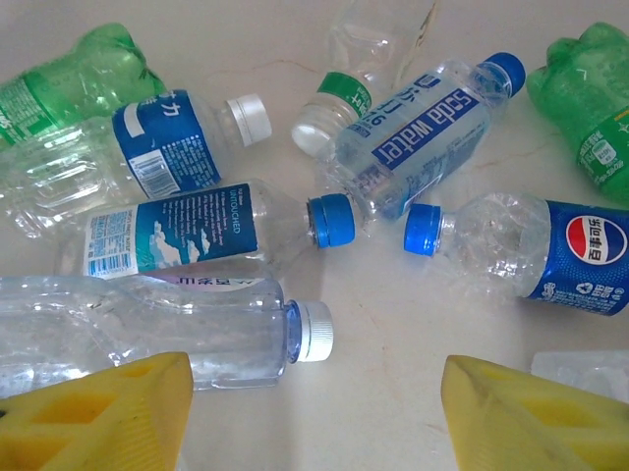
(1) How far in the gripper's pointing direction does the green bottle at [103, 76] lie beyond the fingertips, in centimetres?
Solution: 19.7 centimetres
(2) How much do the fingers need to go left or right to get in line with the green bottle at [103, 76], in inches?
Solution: left by 5.4 inches
